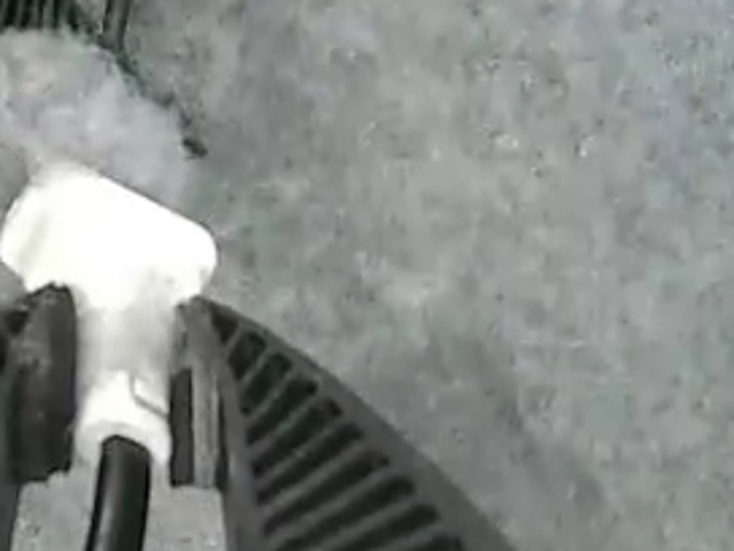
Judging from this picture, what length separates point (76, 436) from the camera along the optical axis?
4.96 inches

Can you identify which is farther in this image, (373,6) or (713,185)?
(713,185)

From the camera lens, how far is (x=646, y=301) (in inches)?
13.08

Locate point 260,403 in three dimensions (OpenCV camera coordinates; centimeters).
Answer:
(-1.0, 1.2, 12.0)

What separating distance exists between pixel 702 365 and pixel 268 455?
0.808ft

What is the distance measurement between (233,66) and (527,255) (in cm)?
9.0

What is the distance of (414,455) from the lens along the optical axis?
0.358ft

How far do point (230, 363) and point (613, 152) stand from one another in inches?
8.74

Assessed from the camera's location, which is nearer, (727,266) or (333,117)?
(333,117)

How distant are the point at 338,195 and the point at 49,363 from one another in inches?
7.13

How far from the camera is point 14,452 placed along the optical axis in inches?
4.44

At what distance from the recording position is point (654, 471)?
0.332 meters

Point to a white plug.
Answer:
(109, 263)

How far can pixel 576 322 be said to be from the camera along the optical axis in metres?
0.324

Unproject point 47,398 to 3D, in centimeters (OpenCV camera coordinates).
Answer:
(-3.1, 1.2, 11.9)

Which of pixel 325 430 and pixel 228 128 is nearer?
pixel 325 430

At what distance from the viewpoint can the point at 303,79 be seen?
29.6cm

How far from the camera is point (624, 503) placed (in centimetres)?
32.9
